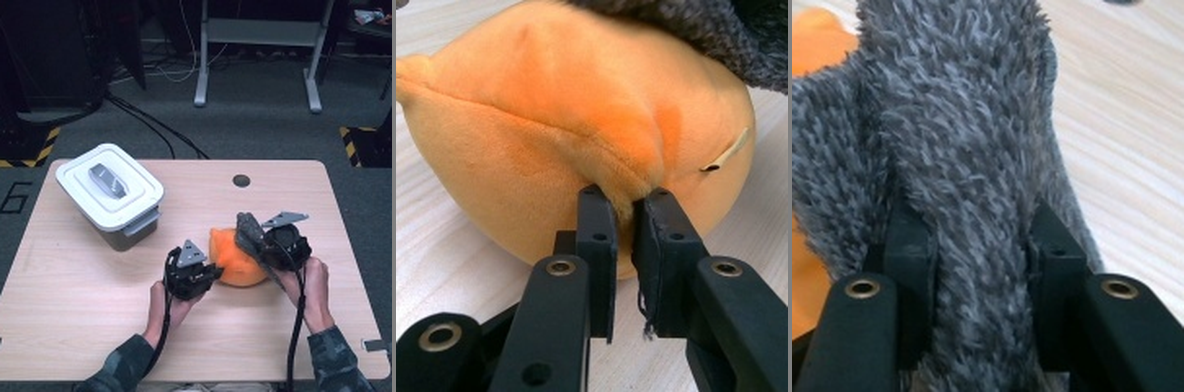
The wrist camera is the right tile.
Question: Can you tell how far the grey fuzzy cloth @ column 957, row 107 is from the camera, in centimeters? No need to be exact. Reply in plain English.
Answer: The camera sees the grey fuzzy cloth @ column 957, row 107 at a depth of 8 centimeters.

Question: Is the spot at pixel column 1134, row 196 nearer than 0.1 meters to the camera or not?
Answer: No

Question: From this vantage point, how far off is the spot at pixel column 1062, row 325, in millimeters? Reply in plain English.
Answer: In this image, the depth of the spot at pixel column 1062, row 325 is roughly 81 millimeters.

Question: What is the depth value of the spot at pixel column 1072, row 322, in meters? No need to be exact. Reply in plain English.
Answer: The camera sees the spot at pixel column 1072, row 322 at a depth of 0.08 meters.

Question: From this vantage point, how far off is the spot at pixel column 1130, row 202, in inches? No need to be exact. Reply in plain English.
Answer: Looking through the camera, the spot at pixel column 1130, row 202 is about 10 inches away.

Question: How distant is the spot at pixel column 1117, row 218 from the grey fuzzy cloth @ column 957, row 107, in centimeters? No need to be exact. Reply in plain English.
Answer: The straight-line distance between the grey fuzzy cloth @ column 957, row 107 and the spot at pixel column 1117, row 218 is 18 centimeters.

